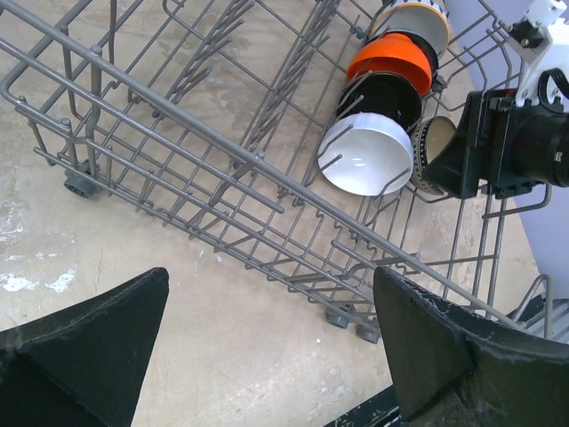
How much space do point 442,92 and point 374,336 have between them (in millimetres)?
472

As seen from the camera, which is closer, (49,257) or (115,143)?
(49,257)

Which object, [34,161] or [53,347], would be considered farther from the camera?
[34,161]

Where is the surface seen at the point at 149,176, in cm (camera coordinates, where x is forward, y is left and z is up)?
(24.0, 9.7, 2.8)

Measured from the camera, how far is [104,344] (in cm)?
9.7

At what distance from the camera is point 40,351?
0.236 feet

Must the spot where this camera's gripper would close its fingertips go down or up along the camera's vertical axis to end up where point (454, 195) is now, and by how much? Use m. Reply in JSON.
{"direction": "up", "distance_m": 0.047}

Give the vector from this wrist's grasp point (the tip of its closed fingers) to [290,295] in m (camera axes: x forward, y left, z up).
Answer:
(0.288, -0.010, -0.075)

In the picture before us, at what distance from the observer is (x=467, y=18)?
29.66 inches

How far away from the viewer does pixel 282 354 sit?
1.360 feet

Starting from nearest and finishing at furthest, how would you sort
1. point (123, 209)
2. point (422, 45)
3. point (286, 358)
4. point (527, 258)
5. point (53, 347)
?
1. point (53, 347)
2. point (123, 209)
3. point (286, 358)
4. point (422, 45)
5. point (527, 258)

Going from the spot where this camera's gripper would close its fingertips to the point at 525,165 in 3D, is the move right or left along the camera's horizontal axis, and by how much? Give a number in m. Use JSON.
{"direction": "right", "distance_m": 0.215}

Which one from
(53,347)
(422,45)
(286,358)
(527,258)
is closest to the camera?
(53,347)

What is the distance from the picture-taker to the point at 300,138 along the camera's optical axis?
1.607 feet

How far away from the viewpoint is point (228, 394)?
378 mm

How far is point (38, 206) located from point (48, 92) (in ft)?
0.41

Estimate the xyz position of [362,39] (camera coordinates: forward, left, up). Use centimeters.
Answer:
(57.4, -12.3, 29.6)

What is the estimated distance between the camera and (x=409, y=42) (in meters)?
0.45

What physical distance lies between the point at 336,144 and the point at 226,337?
26.8cm

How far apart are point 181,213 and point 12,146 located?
17.5cm

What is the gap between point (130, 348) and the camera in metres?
0.11

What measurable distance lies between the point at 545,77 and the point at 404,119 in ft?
0.67

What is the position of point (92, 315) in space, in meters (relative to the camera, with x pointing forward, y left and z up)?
(0.092, 0.053, -0.026)

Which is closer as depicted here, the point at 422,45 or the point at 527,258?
the point at 422,45

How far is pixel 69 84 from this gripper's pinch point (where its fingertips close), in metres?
0.14

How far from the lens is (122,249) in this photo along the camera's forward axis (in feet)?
1.19

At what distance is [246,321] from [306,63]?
1.230 ft
